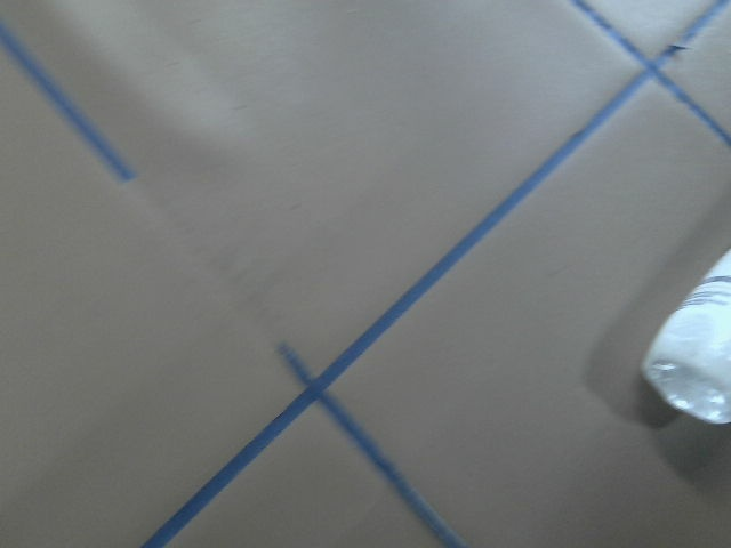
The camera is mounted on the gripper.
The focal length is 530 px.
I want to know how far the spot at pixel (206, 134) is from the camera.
40.6 centimeters.
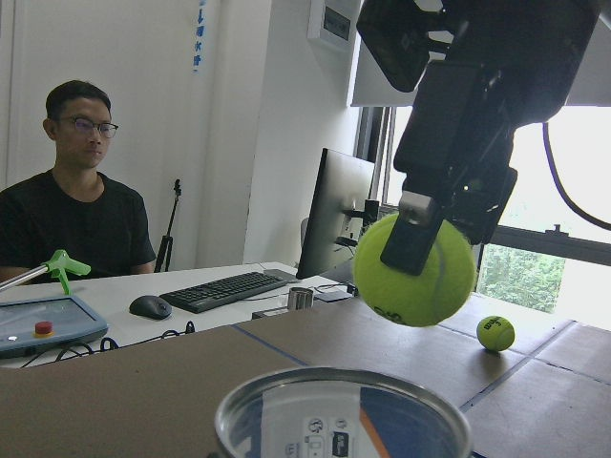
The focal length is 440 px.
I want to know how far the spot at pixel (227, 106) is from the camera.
252.5 centimeters.
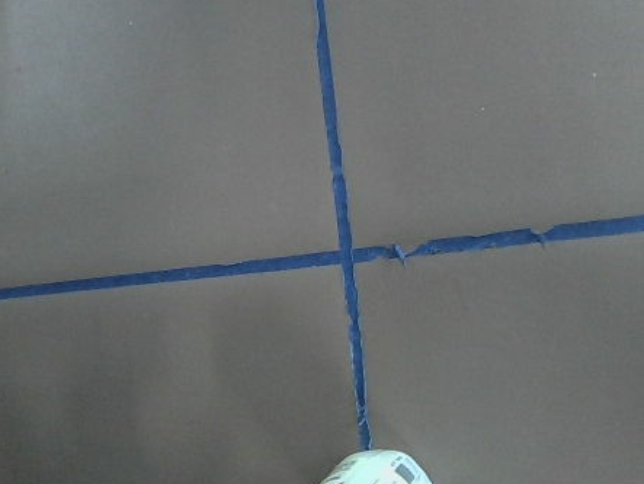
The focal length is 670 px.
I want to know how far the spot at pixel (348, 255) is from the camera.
47.7 centimeters.
